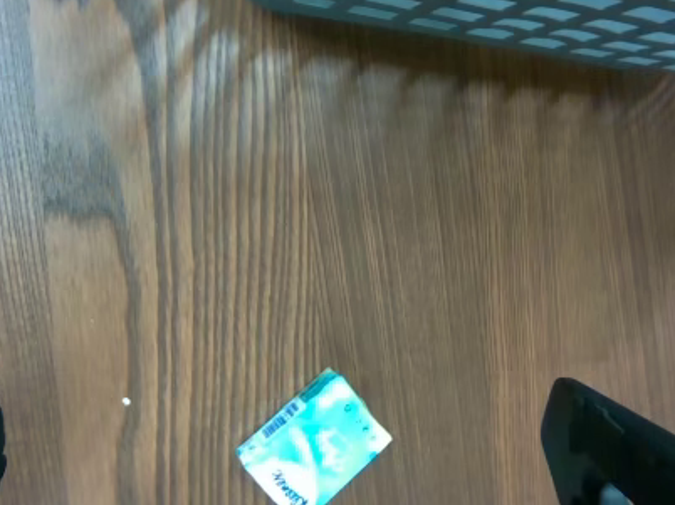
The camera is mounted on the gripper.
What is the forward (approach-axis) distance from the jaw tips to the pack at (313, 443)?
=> It's 5.9 in.
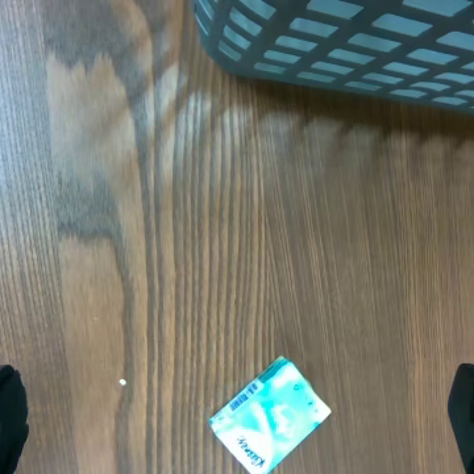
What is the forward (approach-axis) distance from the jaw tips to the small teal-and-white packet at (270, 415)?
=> It's 5.9 in.
